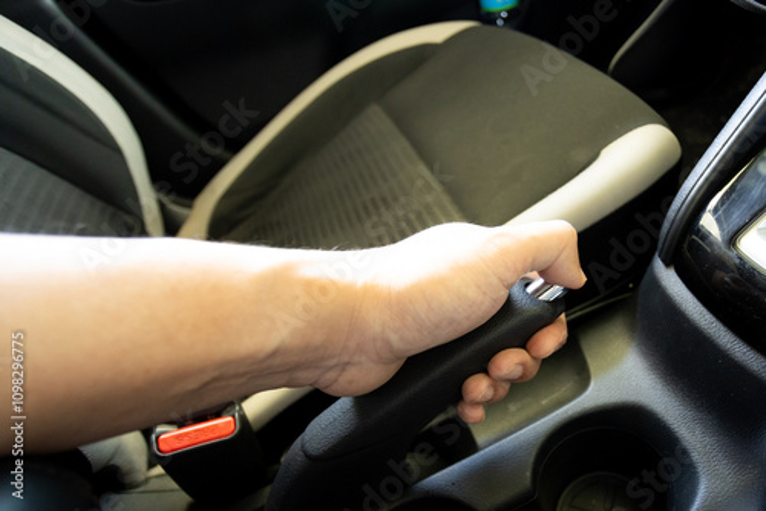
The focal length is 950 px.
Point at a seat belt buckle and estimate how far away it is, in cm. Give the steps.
Position in the image: (212, 455)
Edge pixels: (152, 438), (265, 470)
Size in the image = √((265 - 152)² + (470 - 438)²) = 117 px
True size ≈ 4.6 cm
Depth = focal length · true size / size in the image = 950 · 4.6 / 117 = 37.4 cm
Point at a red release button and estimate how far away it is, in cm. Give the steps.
Position in the image: (196, 435)
Edge pixels: (157, 447), (235, 423)
Size in the image = √((235 - 157)² + (447 - 423)²) = 82 px
True size ≈ 3.2 cm
Depth = focal length · true size / size in the image = 950 · 3.2 / 82 = 37.1 cm
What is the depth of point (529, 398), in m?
0.402
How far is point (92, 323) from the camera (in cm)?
29.4
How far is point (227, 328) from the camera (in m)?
0.319
